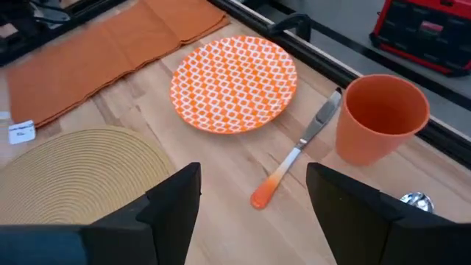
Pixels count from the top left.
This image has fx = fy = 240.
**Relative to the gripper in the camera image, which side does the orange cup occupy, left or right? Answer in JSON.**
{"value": "right"}

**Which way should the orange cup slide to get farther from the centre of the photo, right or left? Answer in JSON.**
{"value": "right"}

